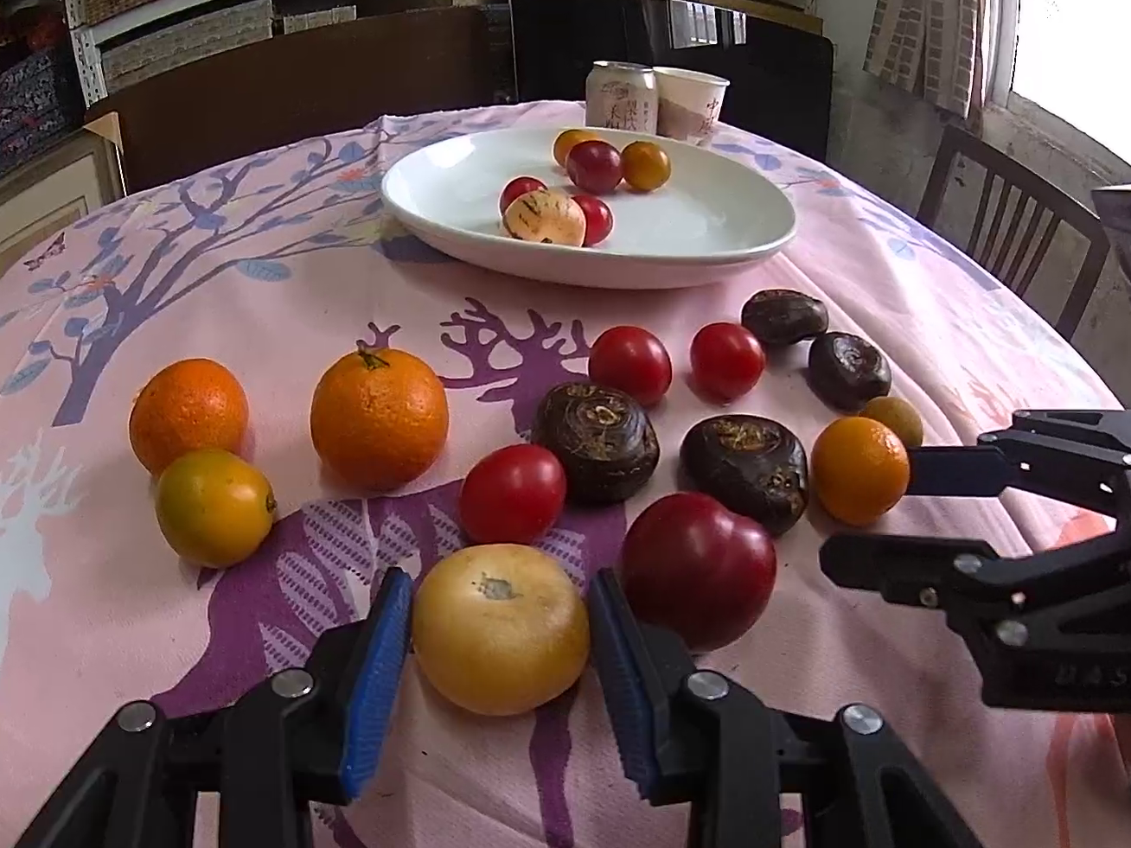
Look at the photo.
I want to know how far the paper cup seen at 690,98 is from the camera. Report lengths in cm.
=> 36 centimetres or so.
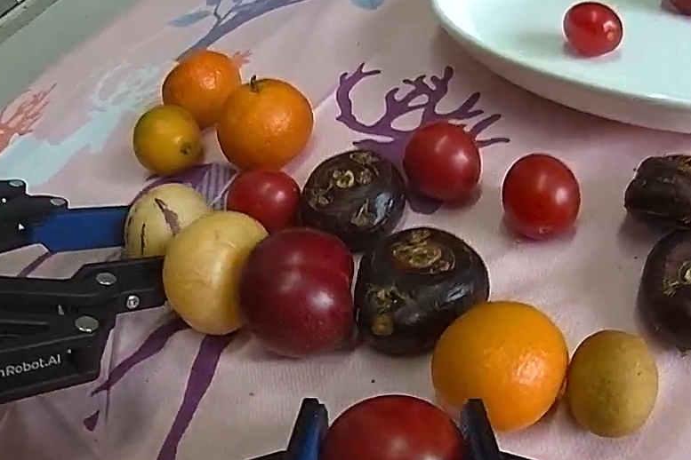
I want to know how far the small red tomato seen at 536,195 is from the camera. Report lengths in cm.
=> 18 centimetres or so.
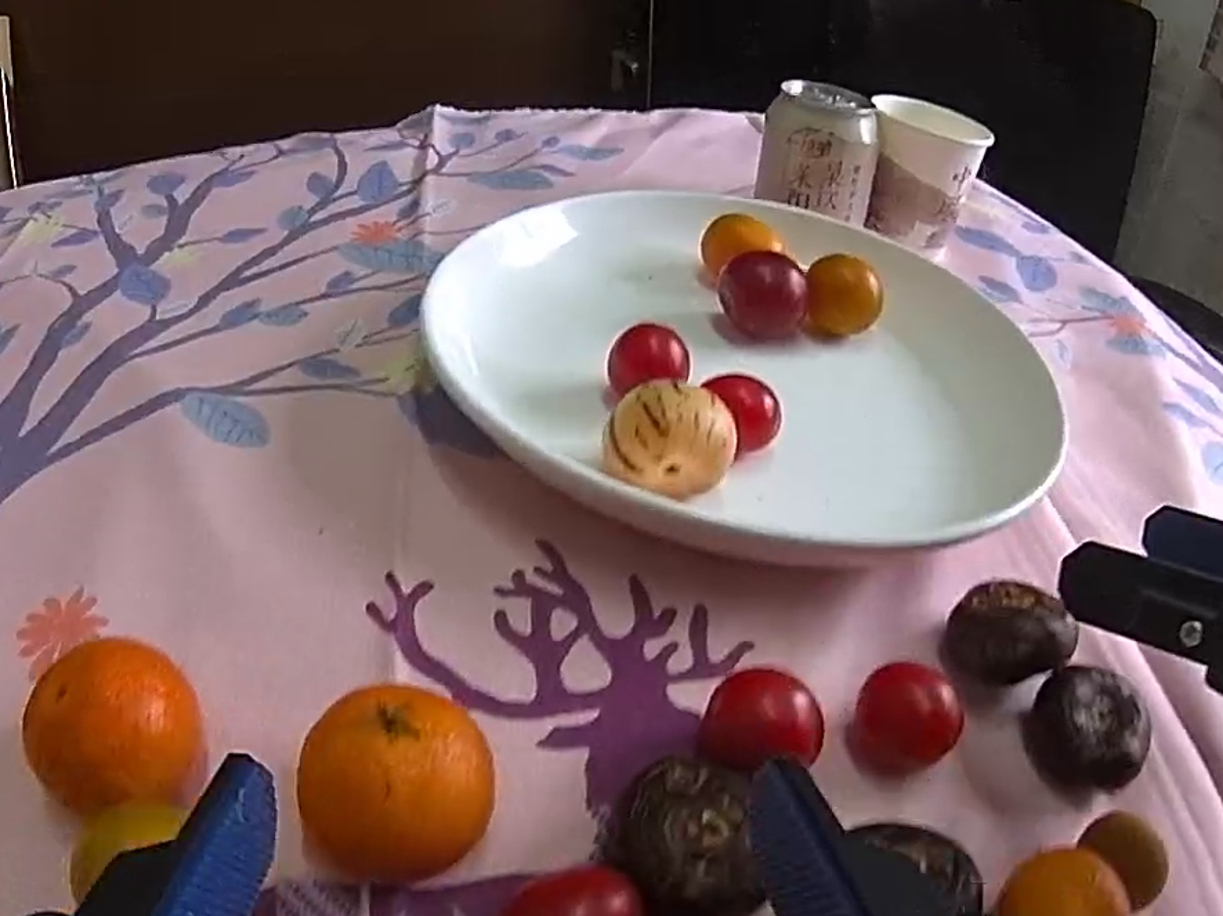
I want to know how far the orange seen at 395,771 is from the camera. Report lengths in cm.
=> 17 centimetres or so.
